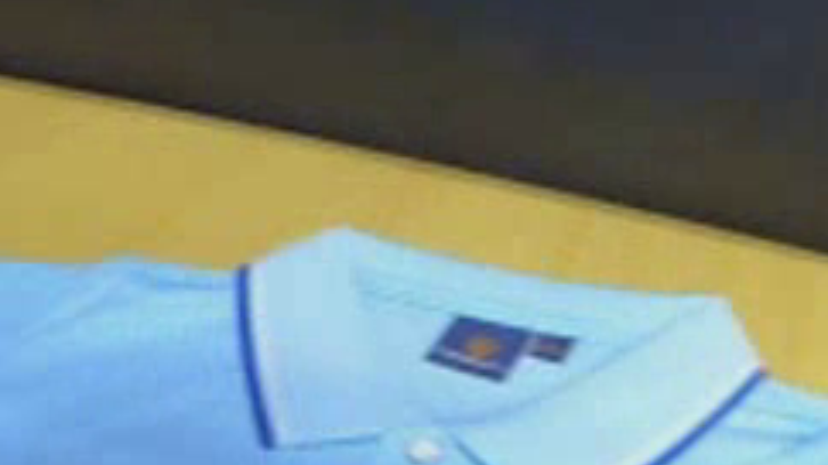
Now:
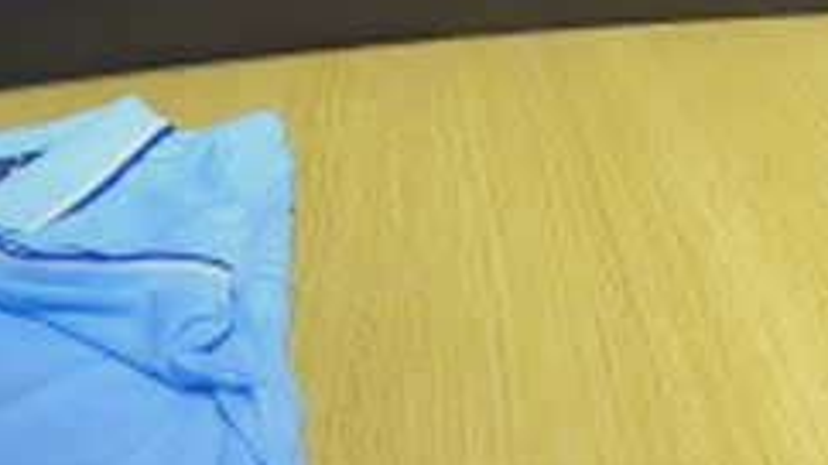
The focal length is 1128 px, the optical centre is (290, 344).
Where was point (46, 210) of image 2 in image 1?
out of view
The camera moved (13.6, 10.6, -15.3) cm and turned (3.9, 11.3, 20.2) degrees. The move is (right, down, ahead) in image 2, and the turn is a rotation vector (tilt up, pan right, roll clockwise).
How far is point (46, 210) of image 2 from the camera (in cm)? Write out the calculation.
In image 1: out of view, so can't triangulate
Depth: about 46.4 cm
